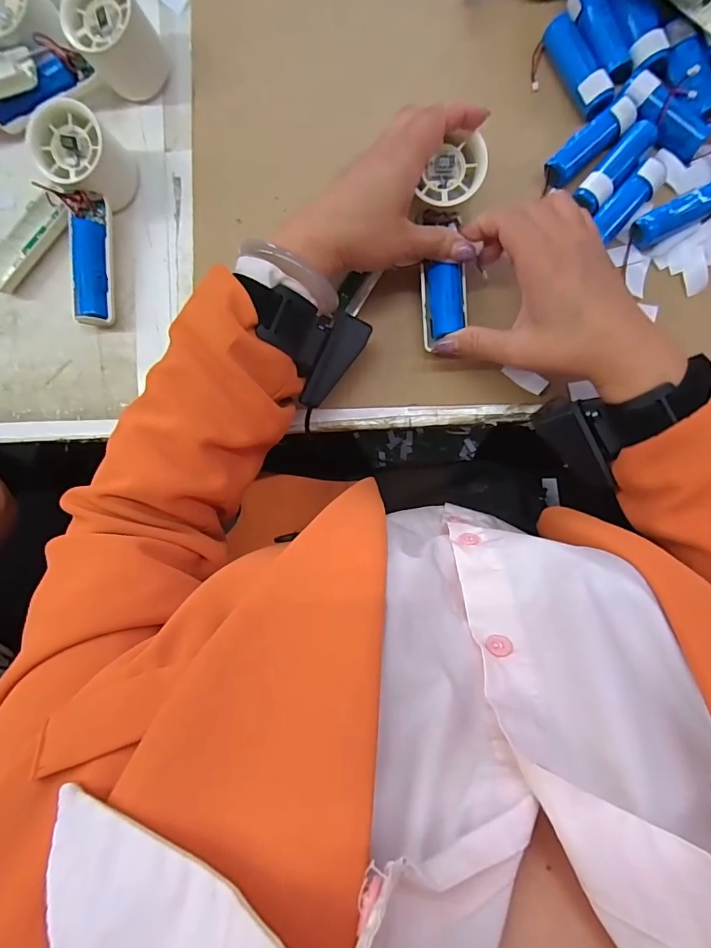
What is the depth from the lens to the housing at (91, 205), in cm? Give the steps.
Edge pixels: (44, 103), (112, 324)
True span across the line of sight ~ 18.2 cm
Span in the image = sqrt((112 - 44)**2 + (324 - 103)**2) = 231 px
Focal length ~ 440 px
Distance = focal length * true span / span in the image = 440 * 18.2 / 231 = 34.7 cm
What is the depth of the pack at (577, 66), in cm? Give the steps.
Edge pixels: (548, 24), (603, 108)
True span across the line of sight ~ 7.6 cm
Span in the image = sqrt((603 - 548)**2 + (108 - 24)**2) = 100 px
Distance = focal length * true span / span in the image = 440 * 7.6 / 100 = 33.4 cm
